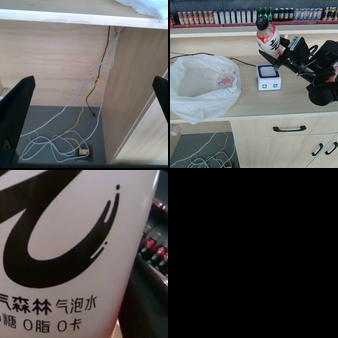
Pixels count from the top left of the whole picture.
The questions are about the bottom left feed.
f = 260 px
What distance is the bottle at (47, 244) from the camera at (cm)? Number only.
6.6
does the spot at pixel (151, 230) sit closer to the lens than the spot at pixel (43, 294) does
No.
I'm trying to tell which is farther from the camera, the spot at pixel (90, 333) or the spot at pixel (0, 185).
spot at pixel (90, 333)
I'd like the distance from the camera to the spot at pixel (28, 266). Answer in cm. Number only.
6.8
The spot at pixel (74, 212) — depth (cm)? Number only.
6.3
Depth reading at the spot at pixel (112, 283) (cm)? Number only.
8.2
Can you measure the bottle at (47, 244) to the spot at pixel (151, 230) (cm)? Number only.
202.2
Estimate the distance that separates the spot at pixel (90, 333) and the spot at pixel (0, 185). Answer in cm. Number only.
5.6
